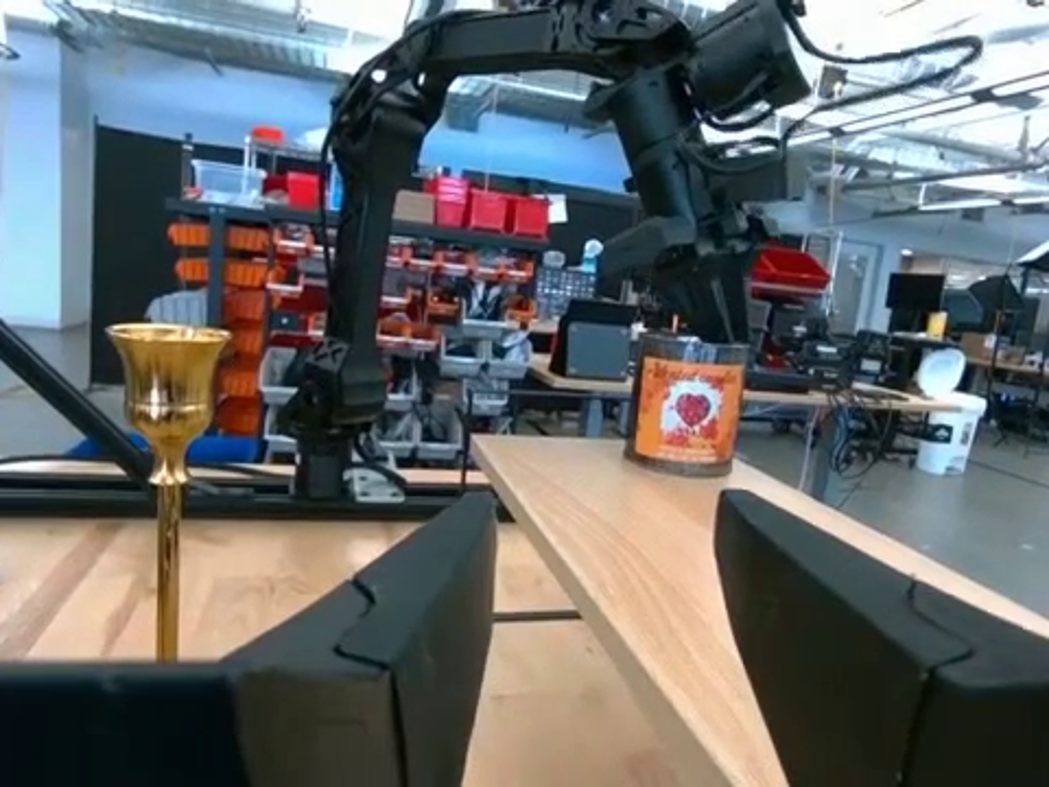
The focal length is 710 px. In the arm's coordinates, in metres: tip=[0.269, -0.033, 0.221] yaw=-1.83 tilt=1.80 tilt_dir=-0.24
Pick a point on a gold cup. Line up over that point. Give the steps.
Gold cup: pixel (171, 353)
Going straight down, the gripper lands: below the picture
Gap right in the picture ≈ -0.116 m
Gap up in the picture ≈ 0.093 m
Picture right, in the arm's axes = (cos(yaw), sin(yaw)) = (cos(-1.83), sin(-1.83)) = (-0.256, -0.967)
Picture up, in the arm's axes = (-sin(yaw), cos(yaw)) = (0.967, -0.256)
Move = gap right × picture right + gap up × picture up = -0.116 × (-0.256, -0.967) + 0.093 × (0.967, -0.256) = (0.120, 0.088) m
Target = tip + move = (0.269, -0.033) + (0.120, 0.088) = (0.389, 0.055) m
Distance to move = √(0.120² + 0.088²) = 0.149 m
Lined up already (within 0.02 m)? 0.149 ≥ 0.02, so no
